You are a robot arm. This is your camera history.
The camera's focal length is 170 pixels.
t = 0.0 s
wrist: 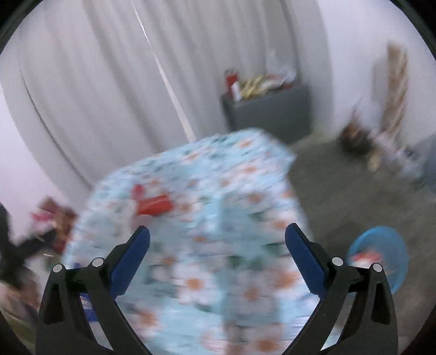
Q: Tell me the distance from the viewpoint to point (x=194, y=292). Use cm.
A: 19.3
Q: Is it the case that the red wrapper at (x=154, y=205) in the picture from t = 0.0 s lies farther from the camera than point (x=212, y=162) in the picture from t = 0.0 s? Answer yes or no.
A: no
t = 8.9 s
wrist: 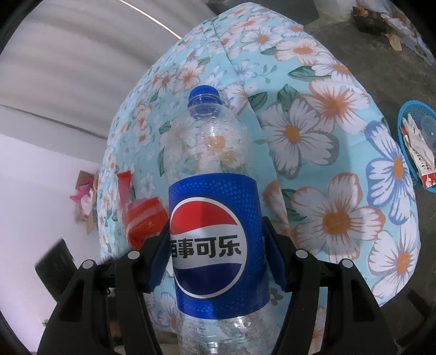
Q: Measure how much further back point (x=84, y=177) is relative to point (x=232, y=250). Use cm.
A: 101.8
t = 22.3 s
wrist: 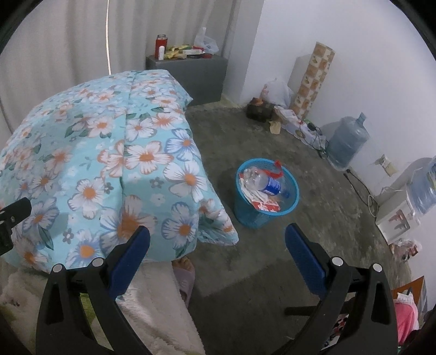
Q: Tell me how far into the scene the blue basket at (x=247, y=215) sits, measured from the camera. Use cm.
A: 63.4
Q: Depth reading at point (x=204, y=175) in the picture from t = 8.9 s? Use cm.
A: 9.2
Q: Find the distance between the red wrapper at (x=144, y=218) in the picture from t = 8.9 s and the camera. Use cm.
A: 18.9
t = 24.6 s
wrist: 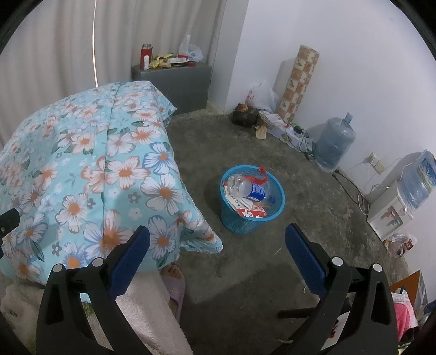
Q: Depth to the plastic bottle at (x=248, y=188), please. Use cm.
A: 57.0
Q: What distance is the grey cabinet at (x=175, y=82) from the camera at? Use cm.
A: 100.6
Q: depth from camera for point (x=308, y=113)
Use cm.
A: 124.3
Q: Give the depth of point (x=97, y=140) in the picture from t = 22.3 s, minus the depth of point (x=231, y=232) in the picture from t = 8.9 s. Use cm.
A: 14.5
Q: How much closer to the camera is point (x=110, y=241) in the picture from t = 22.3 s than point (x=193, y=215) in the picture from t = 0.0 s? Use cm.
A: 14.7
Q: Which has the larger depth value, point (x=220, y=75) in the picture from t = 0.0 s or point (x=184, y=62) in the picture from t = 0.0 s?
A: point (x=220, y=75) in the picture from t = 0.0 s
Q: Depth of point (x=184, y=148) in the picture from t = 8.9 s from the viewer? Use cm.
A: 10.3
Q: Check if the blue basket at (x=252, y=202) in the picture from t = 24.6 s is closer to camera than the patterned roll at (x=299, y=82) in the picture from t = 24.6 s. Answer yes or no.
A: yes
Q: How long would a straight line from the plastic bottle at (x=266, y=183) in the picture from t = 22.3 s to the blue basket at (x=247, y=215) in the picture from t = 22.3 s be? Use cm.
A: 16.1
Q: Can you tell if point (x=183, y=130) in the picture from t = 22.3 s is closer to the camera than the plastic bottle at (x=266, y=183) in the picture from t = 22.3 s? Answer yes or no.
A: yes
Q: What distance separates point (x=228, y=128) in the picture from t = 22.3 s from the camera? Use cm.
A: 112.5
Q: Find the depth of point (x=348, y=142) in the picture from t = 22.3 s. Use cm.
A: 91.9
